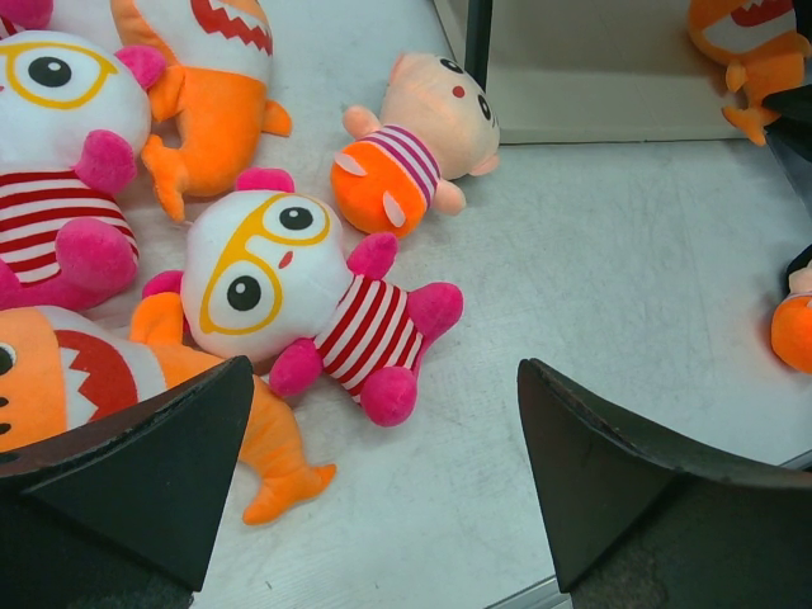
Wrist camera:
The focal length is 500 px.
Question: Robot, is the orange plush shark at pixel (216, 43) under 780mm from your finger tips? Return a boolean.
Answer: True

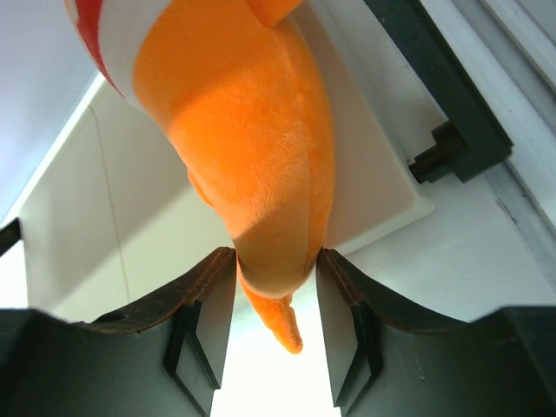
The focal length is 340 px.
Question: Robot, is the orange plush shark at pixel (222, 71) under 100mm from your finger tips? Return a boolean.
Answer: True

